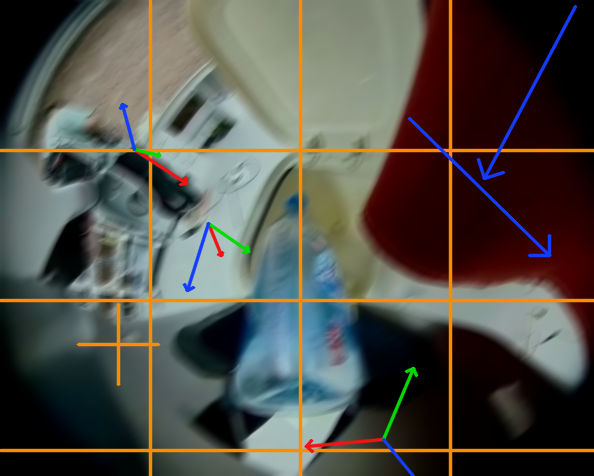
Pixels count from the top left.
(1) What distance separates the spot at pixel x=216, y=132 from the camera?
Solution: 142.9cm
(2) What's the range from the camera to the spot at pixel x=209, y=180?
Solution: 120.0cm
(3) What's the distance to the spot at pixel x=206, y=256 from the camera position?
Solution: 91.3cm
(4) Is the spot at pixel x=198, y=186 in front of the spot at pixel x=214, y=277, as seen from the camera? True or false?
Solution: False
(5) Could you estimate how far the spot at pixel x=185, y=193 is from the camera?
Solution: 87.2cm
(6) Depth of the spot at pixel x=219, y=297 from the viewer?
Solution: 76.5cm
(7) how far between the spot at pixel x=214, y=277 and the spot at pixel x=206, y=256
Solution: 18.6cm
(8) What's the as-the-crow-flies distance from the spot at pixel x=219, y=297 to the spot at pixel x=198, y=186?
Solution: 124.2cm
